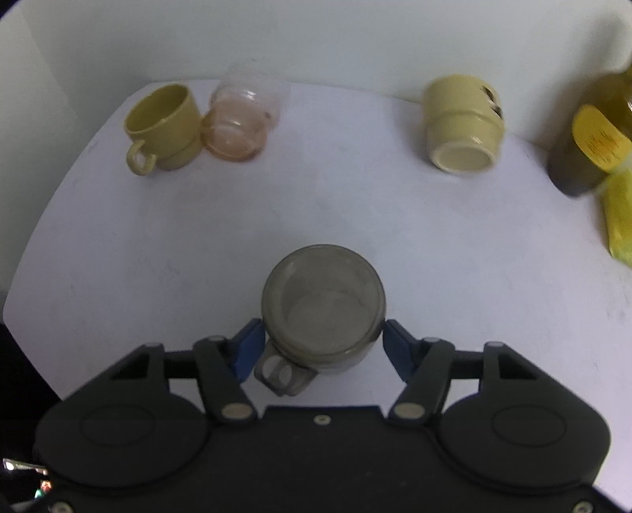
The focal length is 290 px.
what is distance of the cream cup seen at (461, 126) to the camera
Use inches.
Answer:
8.5
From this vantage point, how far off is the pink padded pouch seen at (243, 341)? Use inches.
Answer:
no pink padded pouch visible
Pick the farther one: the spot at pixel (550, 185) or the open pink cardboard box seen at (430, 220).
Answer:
not in frame
